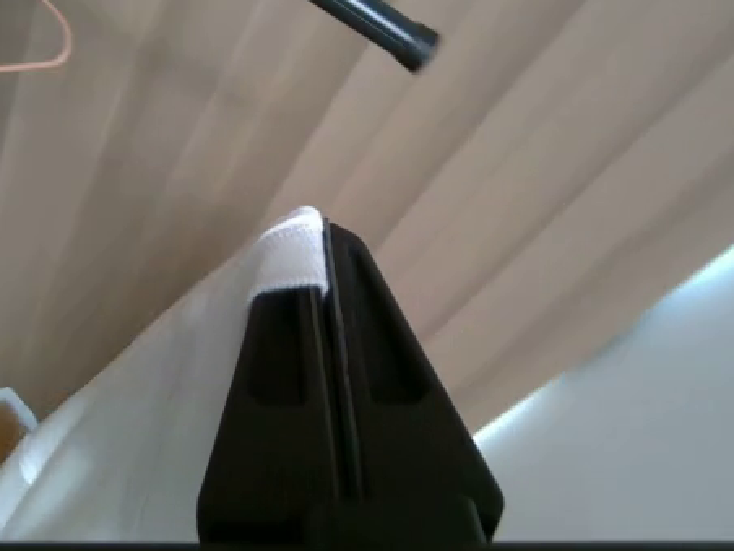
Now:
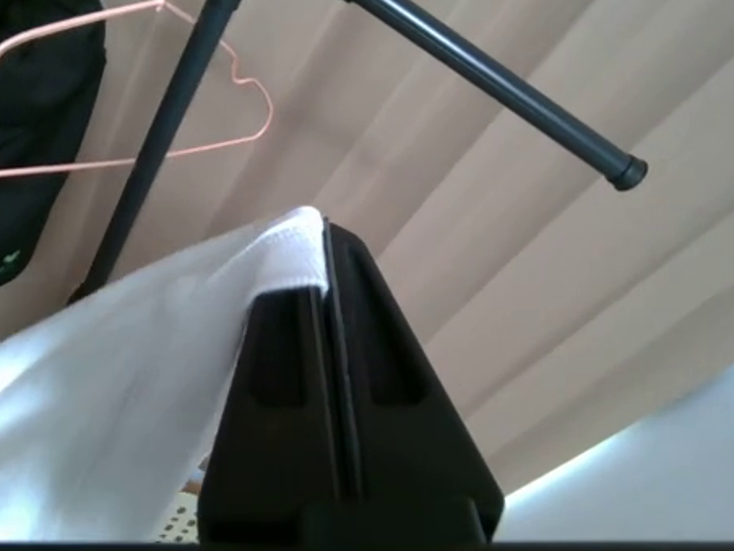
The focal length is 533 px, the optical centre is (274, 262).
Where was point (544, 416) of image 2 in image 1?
[465, 381]
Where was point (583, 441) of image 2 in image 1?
[507, 404]
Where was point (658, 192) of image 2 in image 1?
[558, 124]
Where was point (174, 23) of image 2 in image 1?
out of view
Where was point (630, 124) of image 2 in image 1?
[521, 45]
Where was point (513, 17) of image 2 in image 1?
out of view
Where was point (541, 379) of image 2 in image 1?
[457, 341]
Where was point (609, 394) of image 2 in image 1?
[529, 353]
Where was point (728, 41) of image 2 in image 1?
out of view
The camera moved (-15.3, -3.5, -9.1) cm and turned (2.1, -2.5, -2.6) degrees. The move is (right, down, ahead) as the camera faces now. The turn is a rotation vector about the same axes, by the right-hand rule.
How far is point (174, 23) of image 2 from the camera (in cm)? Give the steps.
Same point in image 1: out of view, so can't triangulate
Estimated depth ≈ 75.9 cm
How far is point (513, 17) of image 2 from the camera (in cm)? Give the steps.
Same point in image 1: out of view, so can't triangulate
Estimated depth ≈ 69.5 cm
